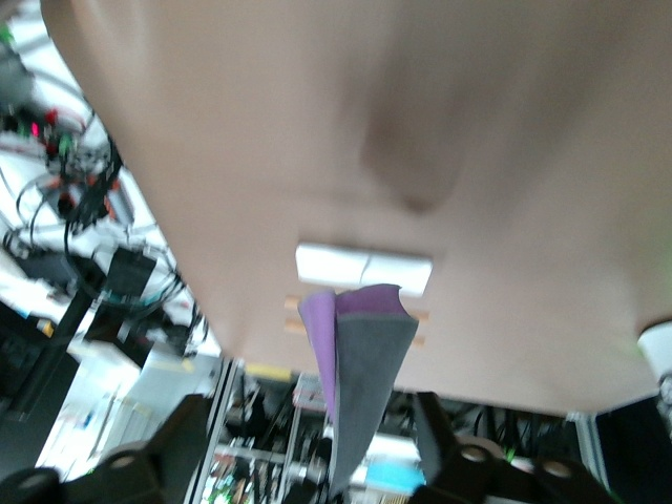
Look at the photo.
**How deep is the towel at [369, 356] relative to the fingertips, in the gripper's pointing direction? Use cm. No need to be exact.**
13 centimeters

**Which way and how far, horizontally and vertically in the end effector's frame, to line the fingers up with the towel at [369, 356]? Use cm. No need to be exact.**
right by 3 centimeters, then down by 3 centimeters

